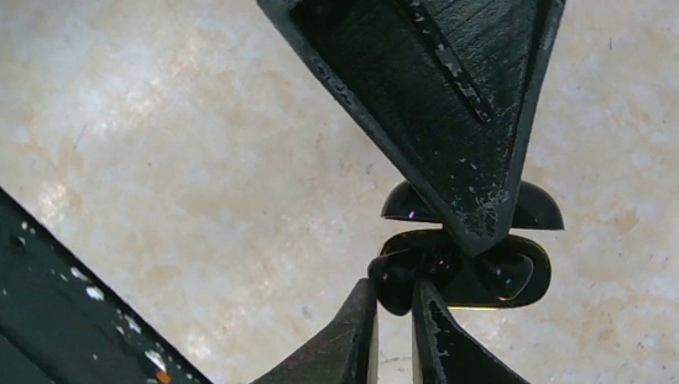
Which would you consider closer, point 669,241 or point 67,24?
point 669,241

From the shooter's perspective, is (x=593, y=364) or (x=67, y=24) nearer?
(x=593, y=364)

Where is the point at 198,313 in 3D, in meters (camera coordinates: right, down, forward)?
(-0.093, 0.082, 0.372)

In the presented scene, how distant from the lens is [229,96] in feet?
1.24

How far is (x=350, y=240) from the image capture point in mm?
367

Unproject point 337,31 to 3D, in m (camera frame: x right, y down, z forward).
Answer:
(0.000, -0.033, 0.112)

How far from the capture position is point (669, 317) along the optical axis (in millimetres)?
348

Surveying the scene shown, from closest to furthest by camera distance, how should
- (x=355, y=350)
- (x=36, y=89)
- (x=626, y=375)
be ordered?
(x=355, y=350) < (x=626, y=375) < (x=36, y=89)

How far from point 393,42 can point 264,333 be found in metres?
0.29

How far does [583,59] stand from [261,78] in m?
0.22

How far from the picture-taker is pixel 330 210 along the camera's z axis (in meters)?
0.37

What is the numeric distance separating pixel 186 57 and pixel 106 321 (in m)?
0.18

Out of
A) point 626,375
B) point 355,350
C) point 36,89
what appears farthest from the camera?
point 36,89

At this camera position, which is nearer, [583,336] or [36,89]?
[583,336]

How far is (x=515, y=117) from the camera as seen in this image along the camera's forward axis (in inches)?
4.87

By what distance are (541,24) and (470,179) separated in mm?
40

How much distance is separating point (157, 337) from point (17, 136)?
16.2cm

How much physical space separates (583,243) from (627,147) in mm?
76

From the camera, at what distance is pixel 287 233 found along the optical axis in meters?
0.37

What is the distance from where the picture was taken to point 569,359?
353 mm

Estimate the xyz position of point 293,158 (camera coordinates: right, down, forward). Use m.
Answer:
(-0.029, -0.022, 0.372)

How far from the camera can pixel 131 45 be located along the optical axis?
15.07 inches

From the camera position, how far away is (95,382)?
14.67 inches
